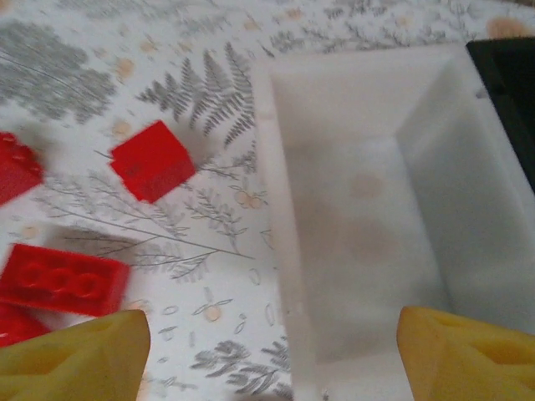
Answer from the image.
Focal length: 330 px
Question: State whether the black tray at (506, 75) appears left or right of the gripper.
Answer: Right, as far as I can tell.

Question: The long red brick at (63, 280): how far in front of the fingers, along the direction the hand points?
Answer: Approximately 0.076 m.

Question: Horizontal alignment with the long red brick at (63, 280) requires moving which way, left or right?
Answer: Looks like left.

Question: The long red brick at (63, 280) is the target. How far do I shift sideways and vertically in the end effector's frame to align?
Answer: The gripper should go 0.116 m left and 0.045 m down.

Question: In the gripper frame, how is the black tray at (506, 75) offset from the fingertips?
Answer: Using the gripper's own axes, the move from the fingertips to the black tray at (506, 75) is 0.137 m right, 0.058 m up and 0.131 m forward.

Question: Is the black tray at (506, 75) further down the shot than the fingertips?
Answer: No.

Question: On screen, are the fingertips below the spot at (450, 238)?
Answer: Yes.

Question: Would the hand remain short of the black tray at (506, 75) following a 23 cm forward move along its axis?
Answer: No.

